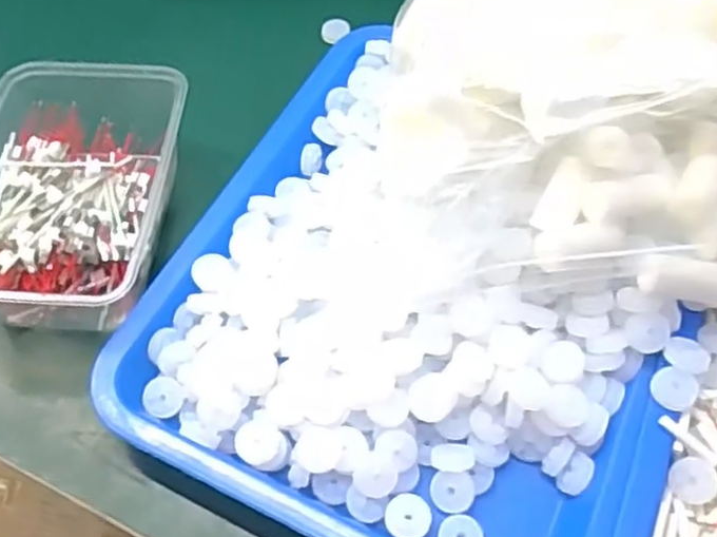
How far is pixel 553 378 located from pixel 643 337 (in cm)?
4.8

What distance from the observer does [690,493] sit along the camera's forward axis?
13.78 inches

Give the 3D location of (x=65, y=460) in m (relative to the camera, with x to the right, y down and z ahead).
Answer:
(-0.152, 0.099, 0.385)

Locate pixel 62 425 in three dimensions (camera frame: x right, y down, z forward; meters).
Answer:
(-0.159, 0.084, 0.398)

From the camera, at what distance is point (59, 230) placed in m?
0.412

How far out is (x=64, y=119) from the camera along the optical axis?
466mm

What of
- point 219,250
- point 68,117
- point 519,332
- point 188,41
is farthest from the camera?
point 188,41

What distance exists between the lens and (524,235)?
37.8cm

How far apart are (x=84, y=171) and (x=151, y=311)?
0.343 feet

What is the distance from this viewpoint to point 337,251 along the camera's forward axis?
1.401ft

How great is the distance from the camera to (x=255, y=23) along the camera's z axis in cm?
66.7

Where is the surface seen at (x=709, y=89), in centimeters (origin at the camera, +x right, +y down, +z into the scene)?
(16.7, -8.5, 36.1)

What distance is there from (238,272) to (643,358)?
0.702 feet

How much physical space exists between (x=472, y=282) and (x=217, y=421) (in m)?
0.146

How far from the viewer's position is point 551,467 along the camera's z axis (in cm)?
36.6

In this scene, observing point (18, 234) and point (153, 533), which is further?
point (18, 234)

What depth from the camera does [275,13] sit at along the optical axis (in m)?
0.671

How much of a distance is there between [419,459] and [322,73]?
0.265 m

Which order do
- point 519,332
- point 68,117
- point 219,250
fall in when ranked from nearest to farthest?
point 519,332 → point 219,250 → point 68,117

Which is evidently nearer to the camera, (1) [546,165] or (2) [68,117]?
(1) [546,165]

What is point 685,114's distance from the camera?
37.6cm

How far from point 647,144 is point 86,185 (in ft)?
1.038
